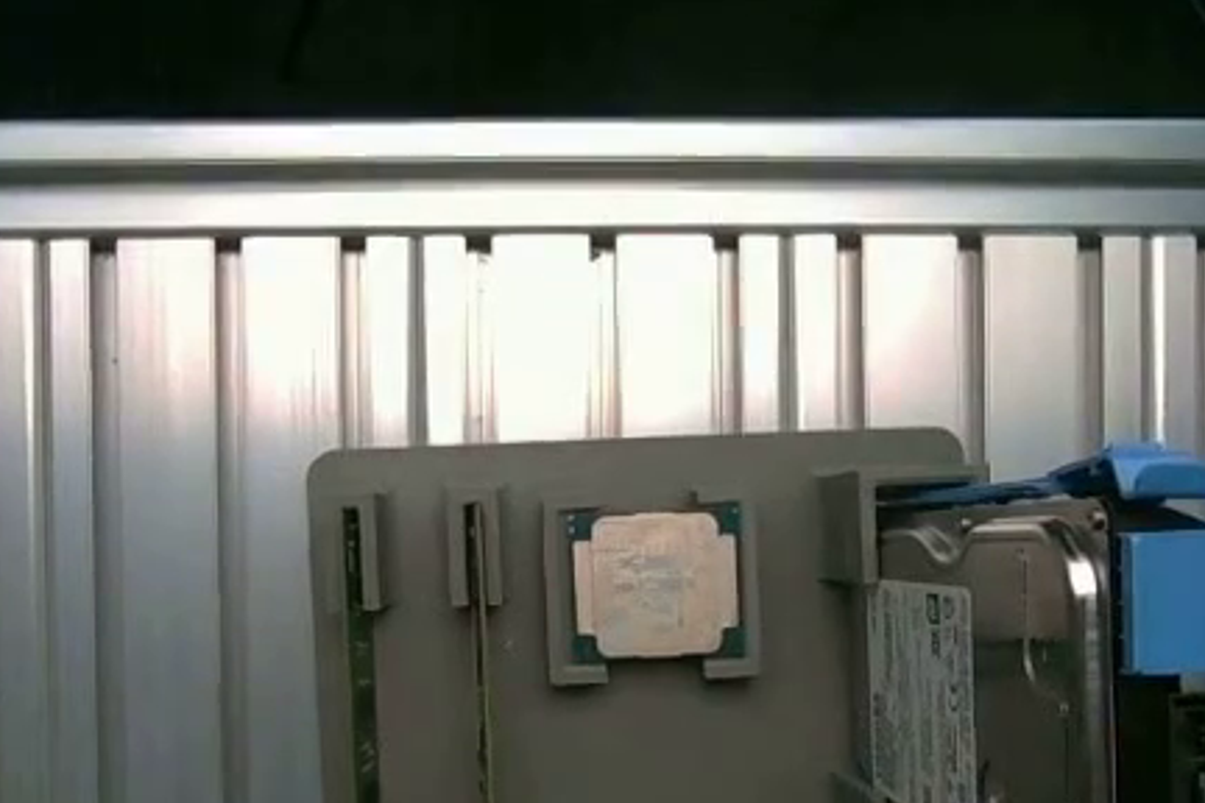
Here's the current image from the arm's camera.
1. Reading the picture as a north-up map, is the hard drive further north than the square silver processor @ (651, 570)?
No
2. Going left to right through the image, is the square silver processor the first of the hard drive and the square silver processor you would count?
Yes
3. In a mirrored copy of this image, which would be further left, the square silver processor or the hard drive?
The hard drive
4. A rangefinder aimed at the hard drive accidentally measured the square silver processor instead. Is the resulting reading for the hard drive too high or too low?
Too high
